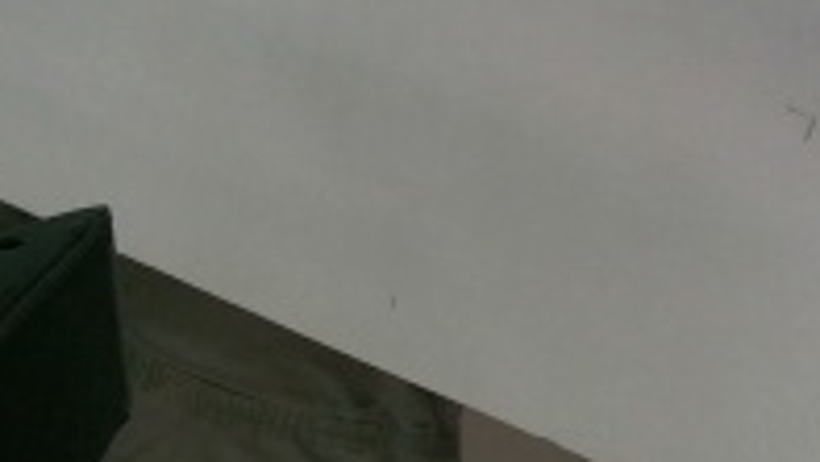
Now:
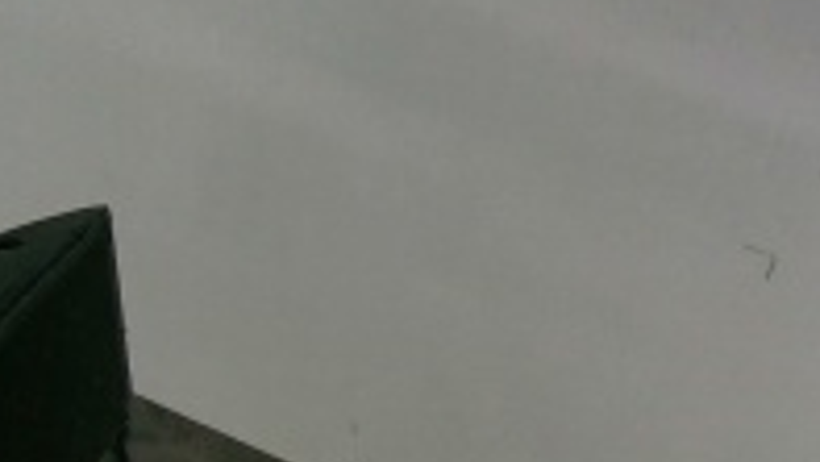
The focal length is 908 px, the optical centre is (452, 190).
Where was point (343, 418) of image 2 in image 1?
[383, 291]
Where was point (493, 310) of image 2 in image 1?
[543, 176]
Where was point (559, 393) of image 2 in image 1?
[599, 259]
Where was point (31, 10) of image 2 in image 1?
out of view
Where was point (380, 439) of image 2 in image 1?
[419, 312]
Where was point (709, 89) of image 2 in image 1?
out of view
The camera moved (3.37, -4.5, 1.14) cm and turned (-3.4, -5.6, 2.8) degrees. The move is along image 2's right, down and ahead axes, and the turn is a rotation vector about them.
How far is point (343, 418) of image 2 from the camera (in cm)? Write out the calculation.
In image 1: (383, 291)
Lens distortion: small
Without the rotation = (383, 291) rotated by (3.4, 5.6, -2.8) degrees = (476, 238)
Disparity in y = 238 - 418 = -180 px
Pixels from centre = 238 - 190 = 48 px
Depth = (focal length · move down - pixels from centre · move ahead) / disparity = (908 · (-4.5) - 48 · 1.14) / (-180) = (-4086 - 54.72) / (-180) = -4140.72 / (-180) = 23.0 cm
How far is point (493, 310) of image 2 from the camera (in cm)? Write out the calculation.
In image 1: (543, 176)
Lens distortion: small
Without the rotation = (543, 176) rotated by (3.4, 5.6, -2.8) degrees = (632, 115)
Disparity in y = 115 - 310 = -195 px
Pixels from centre = 115 - 190 = -75 px
Depth = (focal length · move down - pixels from centre · move ahead) / disparity = (908 · (-4.5) - (-75) · 1.14) / (-195) = (-4086 - (-85.5)) / (-195) = -4000.5 / (-195) = 20.5 cm
